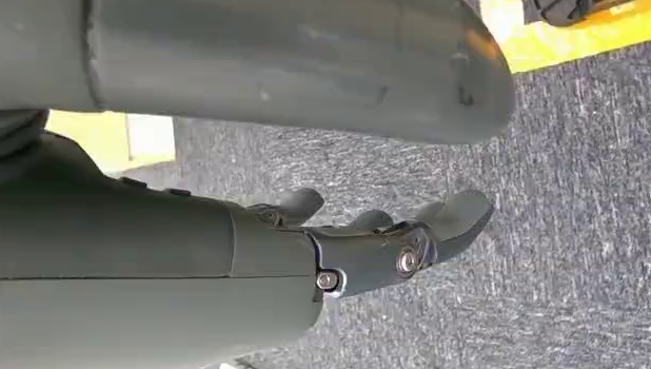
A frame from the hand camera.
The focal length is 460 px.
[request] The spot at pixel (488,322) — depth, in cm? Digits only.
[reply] 61.6
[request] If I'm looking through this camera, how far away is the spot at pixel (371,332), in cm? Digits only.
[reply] 78.1
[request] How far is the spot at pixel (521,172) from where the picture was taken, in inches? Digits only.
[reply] 22.0
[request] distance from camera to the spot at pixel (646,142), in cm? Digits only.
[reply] 45.1
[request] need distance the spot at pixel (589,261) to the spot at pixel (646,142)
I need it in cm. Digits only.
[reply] 15.0
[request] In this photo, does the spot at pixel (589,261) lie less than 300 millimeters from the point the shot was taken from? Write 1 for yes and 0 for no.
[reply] 0
